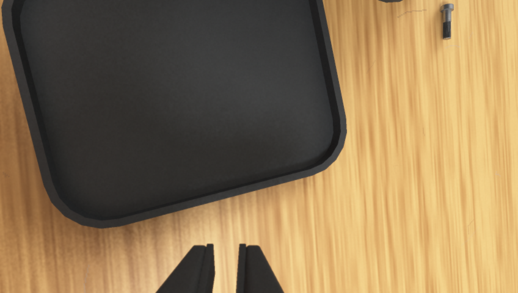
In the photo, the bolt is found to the right of the gripper.
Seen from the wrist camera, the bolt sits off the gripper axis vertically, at 69 mm up.
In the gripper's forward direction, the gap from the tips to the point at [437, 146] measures 115 mm.
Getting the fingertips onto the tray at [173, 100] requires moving 34 mm left, 32 mm up and 84 mm forward.
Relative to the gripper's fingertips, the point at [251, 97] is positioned 7 mm right, 31 mm up and 95 mm forward.
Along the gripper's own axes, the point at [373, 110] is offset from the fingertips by 84 mm right, 18 mm up and 114 mm forward.
